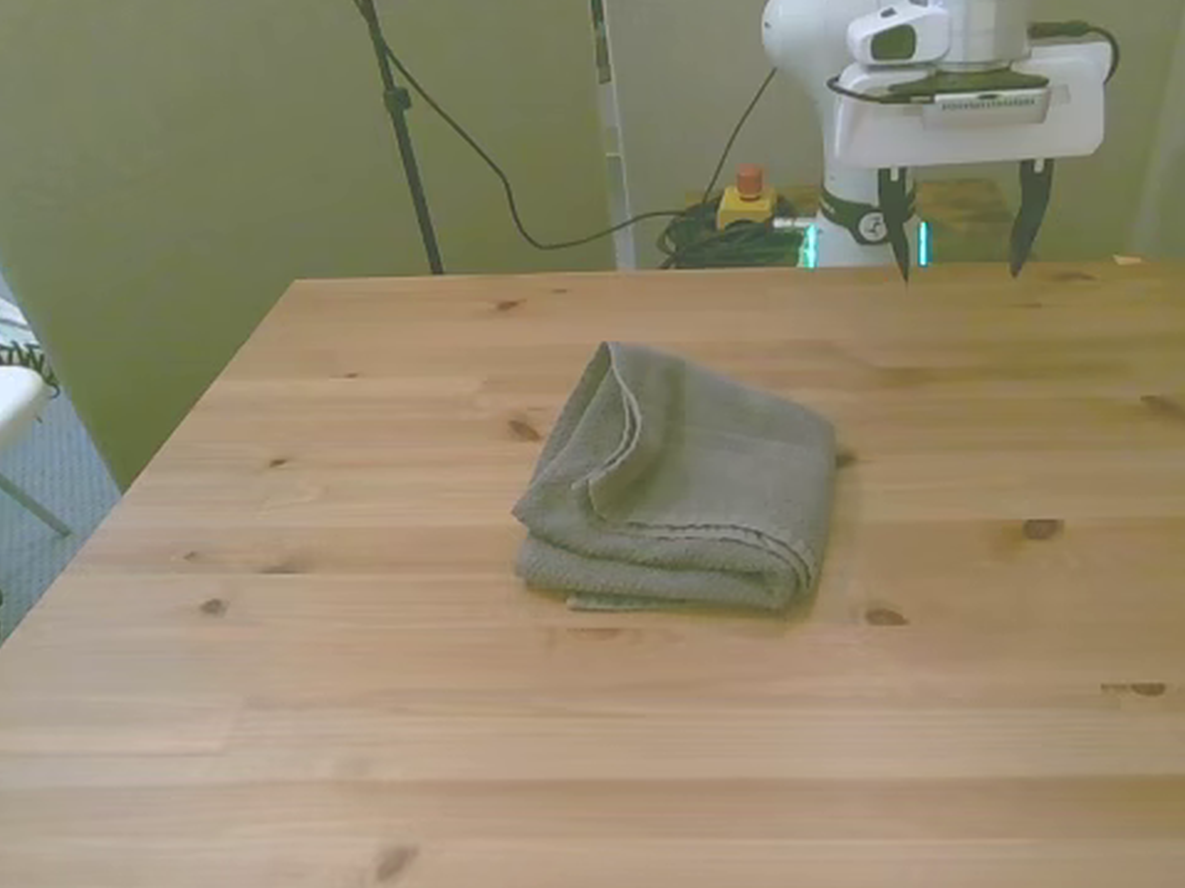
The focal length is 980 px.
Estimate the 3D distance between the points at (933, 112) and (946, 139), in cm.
2.3
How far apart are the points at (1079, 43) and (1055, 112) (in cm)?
5.0
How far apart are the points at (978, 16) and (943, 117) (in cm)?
8.0
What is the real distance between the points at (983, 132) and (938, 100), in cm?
4.1
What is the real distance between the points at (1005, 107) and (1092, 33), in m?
0.077
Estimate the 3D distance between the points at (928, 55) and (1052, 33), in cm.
9.7
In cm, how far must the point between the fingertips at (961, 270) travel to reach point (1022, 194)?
7.8
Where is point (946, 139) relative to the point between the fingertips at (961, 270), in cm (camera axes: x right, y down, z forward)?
-2.7, -9.1, -6.7
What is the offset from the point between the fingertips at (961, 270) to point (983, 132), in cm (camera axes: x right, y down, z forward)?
-0.1, -9.6, -7.0
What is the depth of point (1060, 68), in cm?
69.1
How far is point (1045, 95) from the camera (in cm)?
70.3
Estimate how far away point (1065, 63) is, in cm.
69.0
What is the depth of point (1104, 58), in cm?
70.1
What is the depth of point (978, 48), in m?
0.662
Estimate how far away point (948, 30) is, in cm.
66.0
